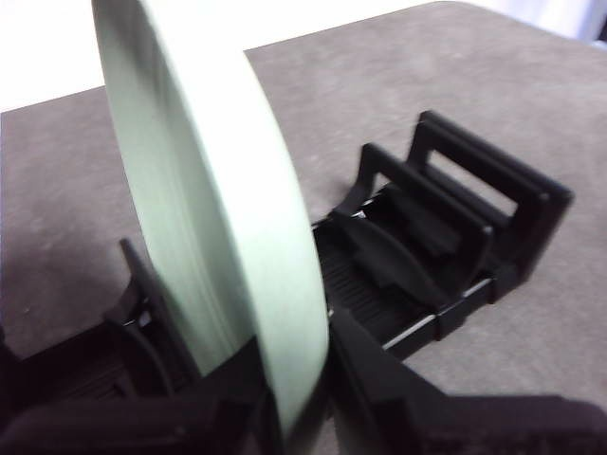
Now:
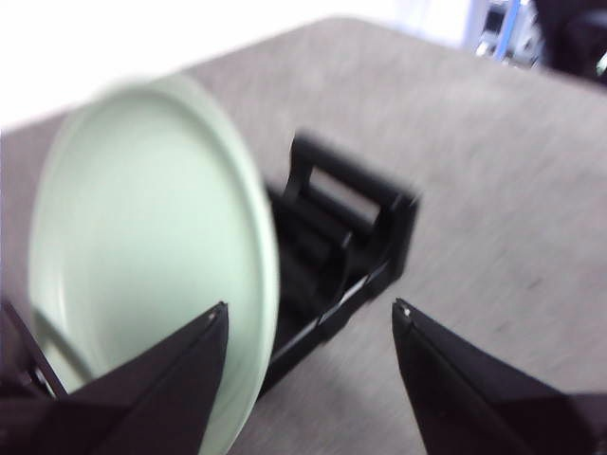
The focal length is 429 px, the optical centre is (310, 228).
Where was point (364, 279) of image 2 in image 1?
[490, 277]
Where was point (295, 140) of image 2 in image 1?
[422, 120]
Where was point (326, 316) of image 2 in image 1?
[445, 311]
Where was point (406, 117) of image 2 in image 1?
[528, 111]
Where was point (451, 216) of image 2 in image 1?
[584, 223]
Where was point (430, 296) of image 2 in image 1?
[559, 308]
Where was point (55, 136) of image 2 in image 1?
hidden
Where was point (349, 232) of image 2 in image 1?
[492, 220]
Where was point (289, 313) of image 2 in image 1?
[402, 302]
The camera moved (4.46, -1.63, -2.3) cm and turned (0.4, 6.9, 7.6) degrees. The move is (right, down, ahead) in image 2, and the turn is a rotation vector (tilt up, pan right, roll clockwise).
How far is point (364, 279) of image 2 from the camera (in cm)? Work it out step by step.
Same point in image 1: (490, 277)
Lens distortion: small
Corrected for the turn = (490, 277) rotated by (-0.4, -6.9, -7.6) degrees = (437, 258)
Disparity in x = 437 - 364 = 73 px
Pixels from centre = 437 - 310 = 127 px
Depth = (focal length * move right - pixels from centre * move ahead) / disparity = (429 * 4.46 - 127 * (-2.3)) / 73 = (1913.34 - (-292.1)) / 73 = 2205.44 / 73 = 30.2 cm
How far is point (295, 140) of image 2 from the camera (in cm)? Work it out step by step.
Same point in image 1: (422, 120)
Lens distortion: small
Corrected for the turn = (422, 120) rotated by (-0.4, -6.9, -7.6) degrees = (354, 115)
Disparity in x = 354 - 295 = 59 px
Pixels from centre = 354 - 310 = 44 px
Depth = (focal length * move right - pixels from centre * move ahead) / disparity = (429 * 4.46 - 44 * (-2.3)) / 59 = (1913.34 - (-101.2)) / 59 = 2014.54 / 59 = 34.1 cm
